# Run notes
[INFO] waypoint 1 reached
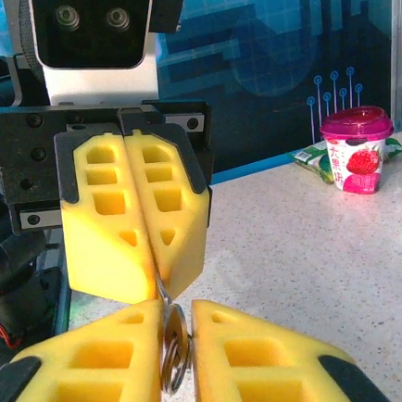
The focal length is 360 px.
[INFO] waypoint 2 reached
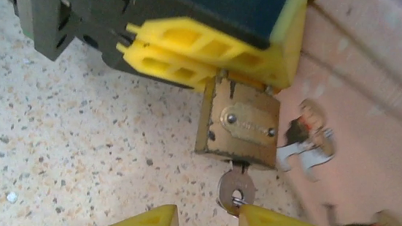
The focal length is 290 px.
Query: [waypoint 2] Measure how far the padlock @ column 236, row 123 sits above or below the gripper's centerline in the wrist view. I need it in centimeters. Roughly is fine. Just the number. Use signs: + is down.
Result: -3
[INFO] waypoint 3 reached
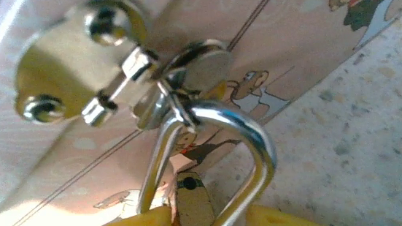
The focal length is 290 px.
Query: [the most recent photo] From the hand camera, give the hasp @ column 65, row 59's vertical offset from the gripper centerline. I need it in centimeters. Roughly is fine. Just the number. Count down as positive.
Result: -6
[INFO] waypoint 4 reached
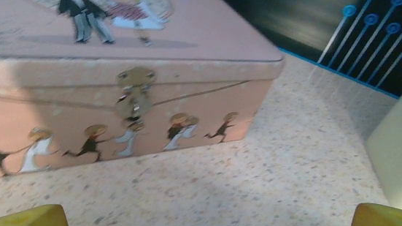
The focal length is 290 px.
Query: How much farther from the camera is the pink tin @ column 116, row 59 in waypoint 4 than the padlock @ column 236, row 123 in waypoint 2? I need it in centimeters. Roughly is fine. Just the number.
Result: 6
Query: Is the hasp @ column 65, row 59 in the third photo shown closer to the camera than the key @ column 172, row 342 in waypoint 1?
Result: Yes.
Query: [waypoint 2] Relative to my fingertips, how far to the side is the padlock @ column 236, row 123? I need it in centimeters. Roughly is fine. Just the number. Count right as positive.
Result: 1
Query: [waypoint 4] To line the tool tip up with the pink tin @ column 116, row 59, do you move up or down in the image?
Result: up
